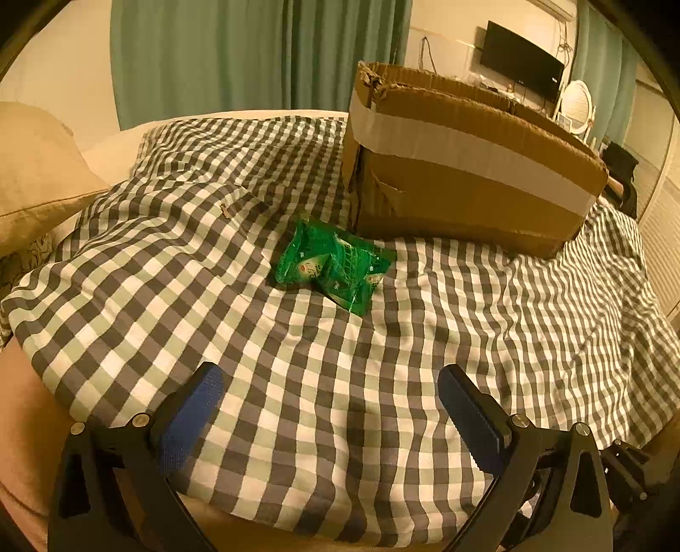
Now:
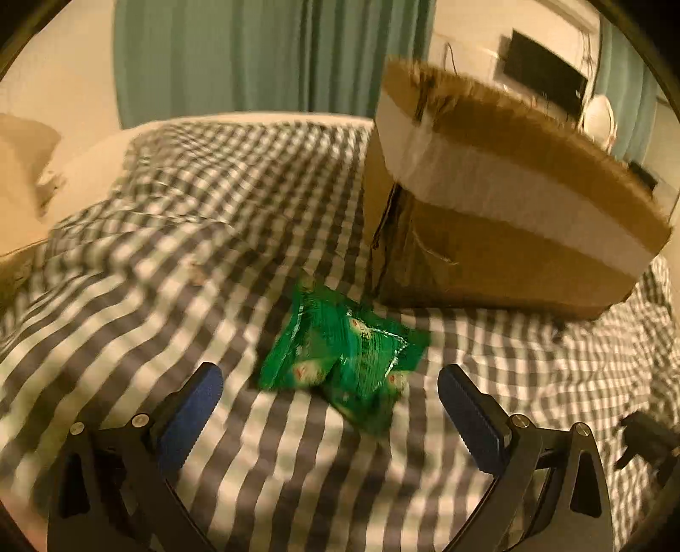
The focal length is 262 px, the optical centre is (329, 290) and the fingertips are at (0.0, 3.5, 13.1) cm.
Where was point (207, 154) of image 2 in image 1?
[215, 142]
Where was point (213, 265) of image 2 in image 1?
[234, 211]
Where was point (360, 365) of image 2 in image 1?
[345, 263]
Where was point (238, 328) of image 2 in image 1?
[256, 248]
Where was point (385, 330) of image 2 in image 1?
[362, 248]
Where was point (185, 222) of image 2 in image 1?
[212, 183]
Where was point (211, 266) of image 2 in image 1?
[233, 211]
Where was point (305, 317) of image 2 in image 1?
[305, 236]
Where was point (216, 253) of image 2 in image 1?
[236, 203]
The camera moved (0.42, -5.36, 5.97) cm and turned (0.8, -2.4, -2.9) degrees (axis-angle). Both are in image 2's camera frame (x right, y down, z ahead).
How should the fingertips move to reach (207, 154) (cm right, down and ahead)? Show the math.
Match in image 1: (215, 142)
Lens distortion: too large to triangulate
Estimated depth: about 24.2 cm
Right of the camera: about -13.7 cm
Down from the camera: about -15.3 cm
From the fingertips = (right, down, depth) - fingertips = (-13.7, -15.3, 24.2) - (0.0, 3.5, 13.1) = (-13.7, -18.8, 11.1) cm
If I closed now, would that point be between the fingertips? no
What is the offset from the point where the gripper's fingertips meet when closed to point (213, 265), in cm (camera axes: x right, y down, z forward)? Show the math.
Match in image 1: (234, 211)
Lens distortion: too large to triangulate
Estimated depth: about 14.9 cm
Right of the camera: about -7.1 cm
Down from the camera: about -1.5 cm
From the fingertips = (right, down, depth) - fingertips = (-7.1, -1.5, 14.9) - (0.0, 3.5, 13.1) = (-7.1, -5.0, 1.8) cm
If I closed now, would that point be between the fingertips? no
